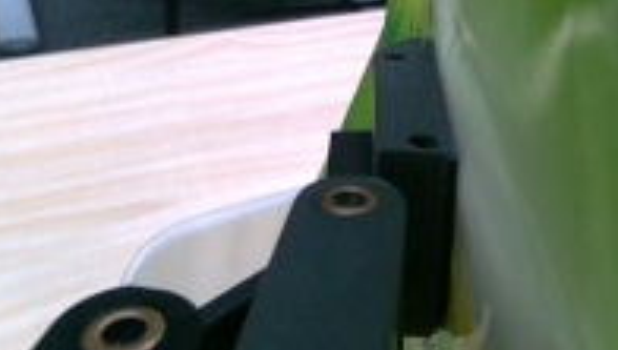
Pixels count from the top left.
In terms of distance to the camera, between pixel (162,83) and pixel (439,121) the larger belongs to pixel (162,83).
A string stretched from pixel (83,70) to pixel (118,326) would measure 31.7 cm.
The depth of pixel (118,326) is 6.5 cm.
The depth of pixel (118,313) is 6.5 cm.
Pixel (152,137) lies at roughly 33.4 cm from the camera.
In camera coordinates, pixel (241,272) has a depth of 20.4 cm.
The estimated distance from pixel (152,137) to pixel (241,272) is 14.9 cm.
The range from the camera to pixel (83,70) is 35.9 cm.
